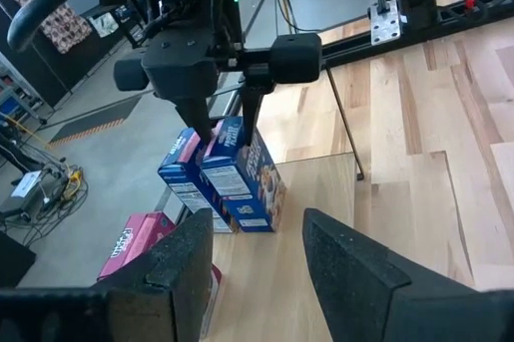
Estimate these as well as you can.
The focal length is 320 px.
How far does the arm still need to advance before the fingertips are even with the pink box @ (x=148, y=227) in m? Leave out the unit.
0.159
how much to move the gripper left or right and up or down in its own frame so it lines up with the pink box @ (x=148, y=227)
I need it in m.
0.084 to the left, then 0.098 down
